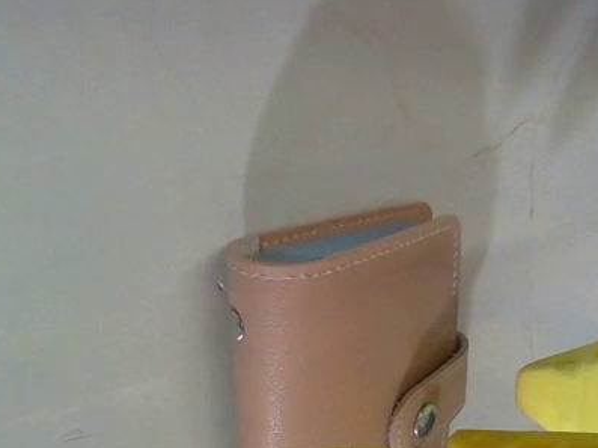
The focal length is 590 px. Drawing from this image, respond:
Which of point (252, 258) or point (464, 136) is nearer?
point (252, 258)

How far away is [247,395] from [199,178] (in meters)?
0.051

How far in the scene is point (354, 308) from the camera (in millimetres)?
136

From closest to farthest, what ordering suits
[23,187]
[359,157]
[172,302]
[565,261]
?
1. [23,187]
2. [172,302]
3. [359,157]
4. [565,261]

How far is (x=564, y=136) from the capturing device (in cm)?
22.4

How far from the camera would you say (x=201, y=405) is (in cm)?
14.2

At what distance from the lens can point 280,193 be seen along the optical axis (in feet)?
0.484

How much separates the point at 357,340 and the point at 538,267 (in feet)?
0.398

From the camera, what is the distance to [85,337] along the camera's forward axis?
123 millimetres

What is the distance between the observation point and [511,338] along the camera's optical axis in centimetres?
22.4

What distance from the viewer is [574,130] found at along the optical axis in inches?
9.02

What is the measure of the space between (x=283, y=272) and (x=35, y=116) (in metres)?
0.056

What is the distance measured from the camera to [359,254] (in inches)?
5.34

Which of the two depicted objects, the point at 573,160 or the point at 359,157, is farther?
the point at 573,160

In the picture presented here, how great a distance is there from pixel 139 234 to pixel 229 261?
0.020 metres

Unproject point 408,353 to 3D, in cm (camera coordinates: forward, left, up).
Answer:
(15.3, -2.9, -3.4)

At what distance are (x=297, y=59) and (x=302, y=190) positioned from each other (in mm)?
32

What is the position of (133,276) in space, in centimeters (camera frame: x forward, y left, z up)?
(12.8, 3.5, -1.1)

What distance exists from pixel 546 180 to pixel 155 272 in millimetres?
157

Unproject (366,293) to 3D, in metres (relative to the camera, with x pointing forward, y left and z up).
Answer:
(0.138, -0.016, -0.016)

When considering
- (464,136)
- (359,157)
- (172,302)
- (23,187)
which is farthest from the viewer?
(464,136)

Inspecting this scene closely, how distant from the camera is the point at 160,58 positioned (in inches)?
4.92
